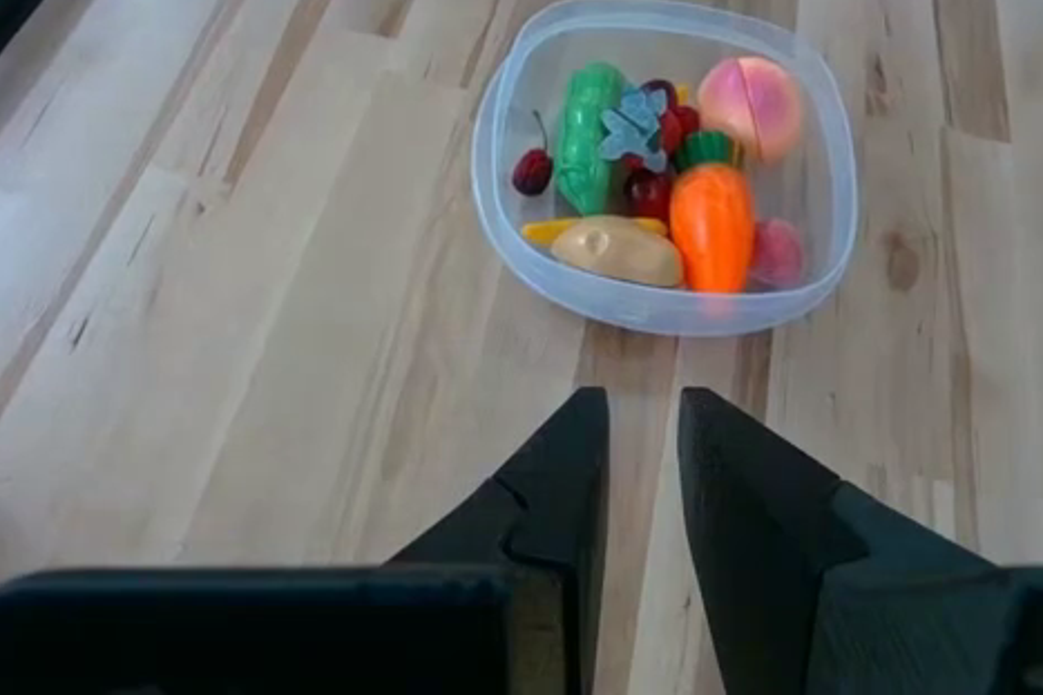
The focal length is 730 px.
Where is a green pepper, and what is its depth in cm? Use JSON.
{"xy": [597, 81], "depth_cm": 34.9}
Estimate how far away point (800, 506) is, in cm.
6.9
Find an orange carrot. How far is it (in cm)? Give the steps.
Pixel: (711, 206)
Opposite edges: (671, 227), (753, 227)
Apparent size = 753 - 671 = 82 px
Real size ≈ 3.6 cm
Depth = focal length · real size / apparent size = 730 · 3.6 / 82 = 32.0 cm
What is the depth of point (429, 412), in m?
0.305
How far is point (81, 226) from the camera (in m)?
0.322
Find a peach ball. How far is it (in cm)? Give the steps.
Pixel: (751, 103)
Opposite edges: (708, 73), (798, 135)
Apparent size = √((798 - 708)² + (135 - 73)²) = 109 px
Real size ≈ 5.3 cm
Depth = focal length · real size / apparent size = 730 · 5.3 / 109 = 35.5 cm
